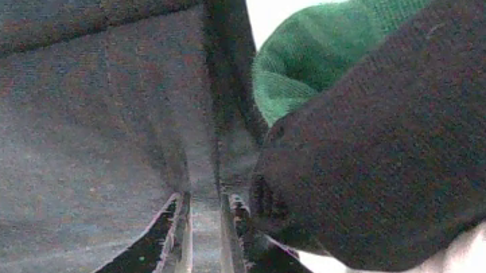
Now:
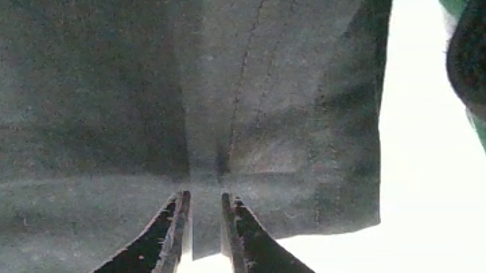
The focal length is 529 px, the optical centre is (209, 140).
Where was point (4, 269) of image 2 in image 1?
out of view
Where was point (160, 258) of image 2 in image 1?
on the gripper
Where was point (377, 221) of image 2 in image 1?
out of view
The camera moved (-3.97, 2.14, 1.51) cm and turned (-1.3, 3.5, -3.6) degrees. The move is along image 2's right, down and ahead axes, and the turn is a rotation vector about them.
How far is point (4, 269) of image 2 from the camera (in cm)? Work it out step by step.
Match in image 1: out of view, so can't triangulate
Depth by eye ≈ 16.9 cm
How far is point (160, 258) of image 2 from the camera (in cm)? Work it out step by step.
Match in image 1: it moves with the camera, so can't triangulate
Depth by eye ≈ 9.5 cm
